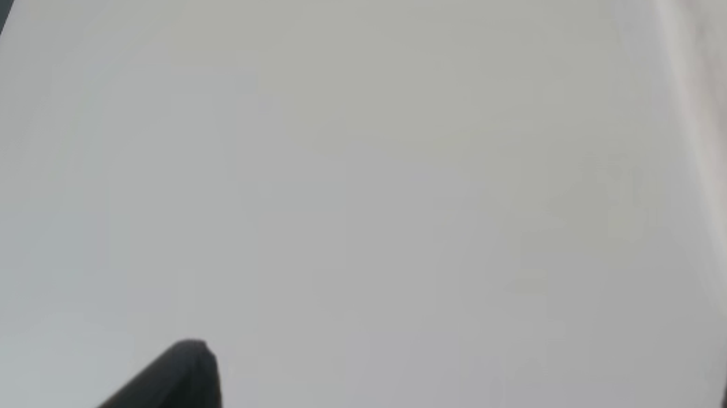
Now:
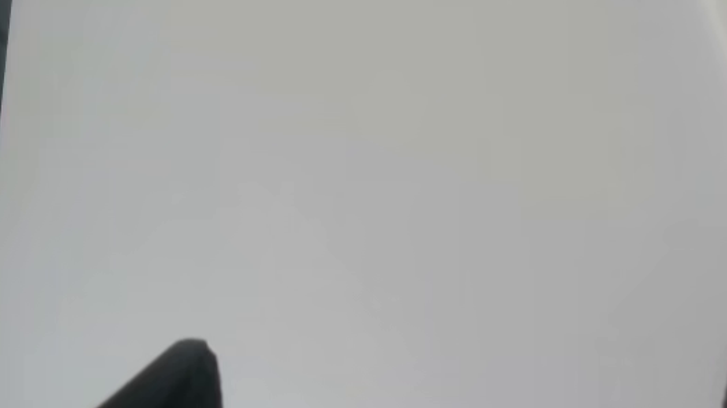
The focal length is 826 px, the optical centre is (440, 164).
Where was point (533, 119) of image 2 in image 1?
[501, 161]
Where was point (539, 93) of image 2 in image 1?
[509, 139]
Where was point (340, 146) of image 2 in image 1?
[311, 158]
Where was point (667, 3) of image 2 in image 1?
[638, 82]
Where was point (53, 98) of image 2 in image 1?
[36, 76]
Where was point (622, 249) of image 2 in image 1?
[569, 286]
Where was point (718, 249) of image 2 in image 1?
[661, 299]
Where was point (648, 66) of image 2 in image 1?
[614, 131]
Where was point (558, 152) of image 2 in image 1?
[520, 192]
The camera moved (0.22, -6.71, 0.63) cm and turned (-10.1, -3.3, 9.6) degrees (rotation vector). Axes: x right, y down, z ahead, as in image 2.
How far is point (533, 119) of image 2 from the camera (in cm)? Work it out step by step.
In image 1: (501, 161)
Lens distortion: small
Corrected for the turn = (501, 161) rotated by (10.1, 3.3, -9.6) degrees = (537, -1)
Parallax in y = -1 - 119 = -120 px
Pixels from centre = -1 - 164 = -165 px
Depth = (focal length × move down - pixels from centre × move ahead) / parallax = (826 × (-6.71) - (-165) × 0.63) / (-120) = (-5542.46 - (-103.95)) / (-120) = -5438.51 / (-120) = 45.3 cm
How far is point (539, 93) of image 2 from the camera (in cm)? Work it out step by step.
In image 1: (509, 139)
Lens distortion: small
Corrected for the turn = (509, 139) rotated by (10.1, 3.3, -9.6) degrees = (541, -25)
Parallax in y = -25 - 93 = -118 px
Pixels from centre = -25 - 164 = -189 px
Depth = (focal length × move down - pixels from centre × move ahead) / parallax = (826 × (-6.71) - (-189) × 0.63) / (-118) = (-5542.46 - (-119.07)) / (-118) = -5423.39 / (-118) = 46.0 cm
